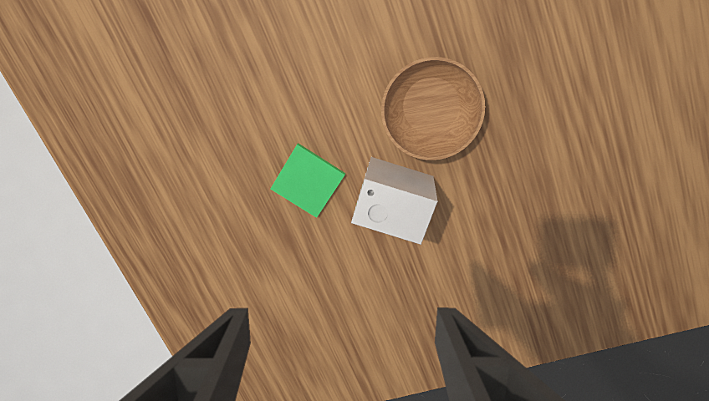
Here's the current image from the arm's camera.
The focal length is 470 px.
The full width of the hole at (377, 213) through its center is 1.7 centimetres.
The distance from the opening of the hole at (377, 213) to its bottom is 0.4 centimetres.
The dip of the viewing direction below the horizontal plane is 69 deg.
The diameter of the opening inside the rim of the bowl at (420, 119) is 8.6 centimetres.
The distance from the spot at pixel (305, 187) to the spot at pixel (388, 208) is 11.0 centimetres.
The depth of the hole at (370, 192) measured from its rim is 0.9 centimetres.
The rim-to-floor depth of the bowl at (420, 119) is 2.5 centimetres.
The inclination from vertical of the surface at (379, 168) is 0 deg.
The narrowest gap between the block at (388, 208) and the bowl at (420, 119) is 2.0 centimetres.
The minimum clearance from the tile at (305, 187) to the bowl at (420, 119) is 6.4 centimetres.
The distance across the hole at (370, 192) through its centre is 0.6 centimetres.
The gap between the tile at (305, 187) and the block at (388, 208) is 2.0 centimetres.
